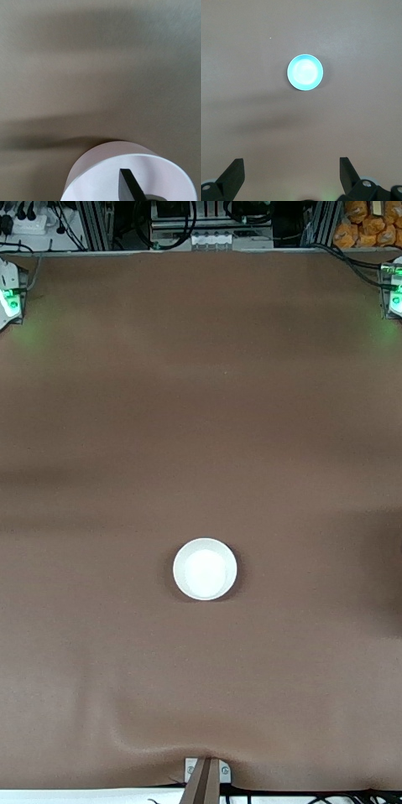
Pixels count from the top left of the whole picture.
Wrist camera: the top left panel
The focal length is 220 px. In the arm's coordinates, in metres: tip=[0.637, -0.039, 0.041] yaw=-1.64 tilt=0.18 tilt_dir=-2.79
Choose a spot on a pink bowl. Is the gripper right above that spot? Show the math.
Pink bowl: pixel (95, 200)
Going straight down, the gripper lands at: (54, 151)
Offset right in the image ≈ 0.041 m
Offset up in the image ≈ -0.060 m
Image right, in the arm's axes = (cos(yaw), sin(yaw)) = (cos(-1.64), sin(-1.64)) = (-0.069, -0.998)
Image up, in the arm's axes = (-sin(yaw), cos(yaw)) = (0.998, -0.069)
Move = offset right × image right + offset up × image up = 0.041 × (-0.069, -0.998) + (-0.060) × (0.998, -0.069) = (-0.063, -0.037) m
Target = tip + move = (0.637, -0.039) + (-0.063, -0.037) = (0.574, -0.076) m
Distance to move = √((-0.063)² + (-0.037)²) = 0.073 m
Lined up (within 0.02 m)? 0.073 ≥ 0.02, so no
